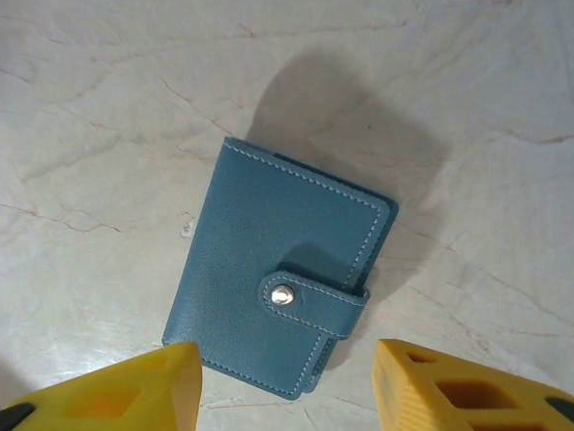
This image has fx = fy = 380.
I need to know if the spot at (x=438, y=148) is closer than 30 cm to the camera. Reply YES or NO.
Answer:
YES
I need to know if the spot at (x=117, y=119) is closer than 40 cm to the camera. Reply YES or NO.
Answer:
YES
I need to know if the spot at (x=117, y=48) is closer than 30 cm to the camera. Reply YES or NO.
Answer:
YES
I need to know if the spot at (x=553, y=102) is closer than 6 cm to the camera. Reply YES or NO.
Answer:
NO
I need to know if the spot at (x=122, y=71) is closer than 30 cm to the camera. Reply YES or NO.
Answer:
YES
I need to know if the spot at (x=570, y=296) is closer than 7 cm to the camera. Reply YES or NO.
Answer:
NO
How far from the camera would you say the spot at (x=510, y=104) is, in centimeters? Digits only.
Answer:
14.6
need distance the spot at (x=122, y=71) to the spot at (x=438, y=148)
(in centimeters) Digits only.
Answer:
14.2
